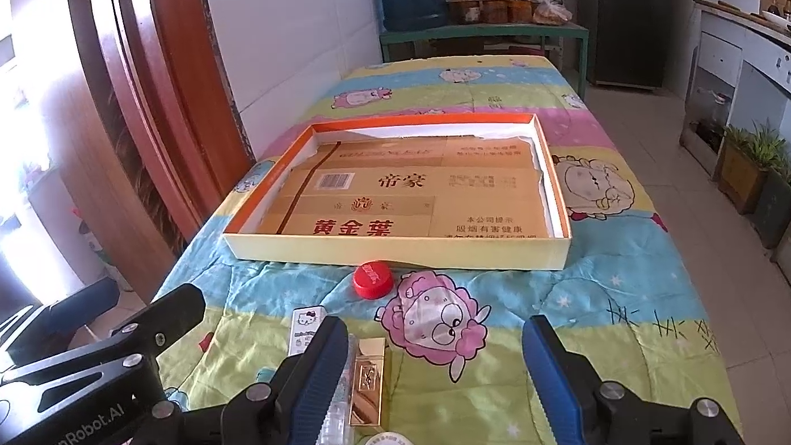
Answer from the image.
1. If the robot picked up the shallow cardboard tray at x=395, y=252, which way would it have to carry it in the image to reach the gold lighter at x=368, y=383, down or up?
down
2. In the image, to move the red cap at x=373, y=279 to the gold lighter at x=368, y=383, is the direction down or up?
down
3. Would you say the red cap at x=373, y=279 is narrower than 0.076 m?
yes
